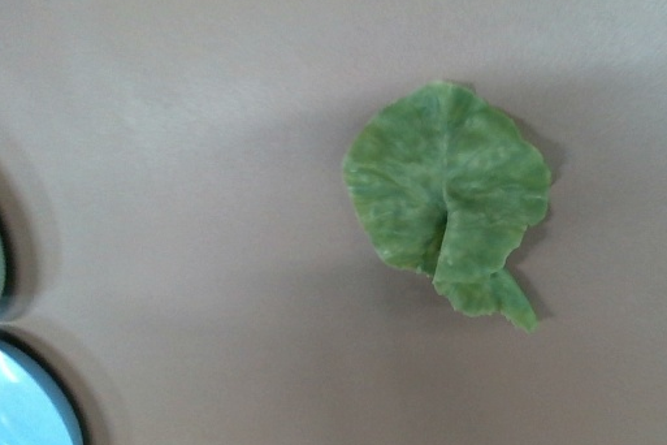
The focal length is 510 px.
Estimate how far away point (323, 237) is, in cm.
32.9
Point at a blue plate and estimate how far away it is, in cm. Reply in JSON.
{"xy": [25, 431], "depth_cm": 53.7}
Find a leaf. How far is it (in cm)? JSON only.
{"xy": [446, 184], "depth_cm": 28.4}
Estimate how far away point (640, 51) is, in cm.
23.2
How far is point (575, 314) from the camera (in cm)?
29.1
